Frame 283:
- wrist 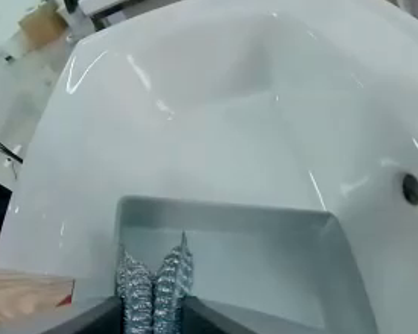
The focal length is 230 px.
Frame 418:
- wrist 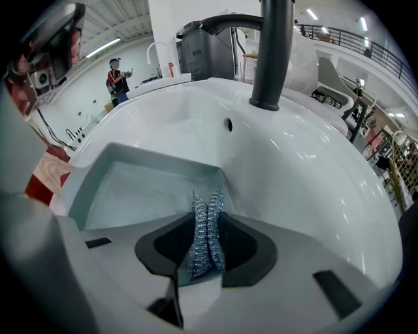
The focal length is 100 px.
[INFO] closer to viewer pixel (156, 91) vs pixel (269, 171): pixel (269, 171)
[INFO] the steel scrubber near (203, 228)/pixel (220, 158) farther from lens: pixel (220, 158)
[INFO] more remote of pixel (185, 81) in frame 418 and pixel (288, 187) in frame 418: pixel (185, 81) in frame 418
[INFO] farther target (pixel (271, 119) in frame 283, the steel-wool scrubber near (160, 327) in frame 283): pixel (271, 119) in frame 283
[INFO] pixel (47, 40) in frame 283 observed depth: 3.166 m
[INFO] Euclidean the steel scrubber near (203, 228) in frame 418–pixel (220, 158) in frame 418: 0.124 m
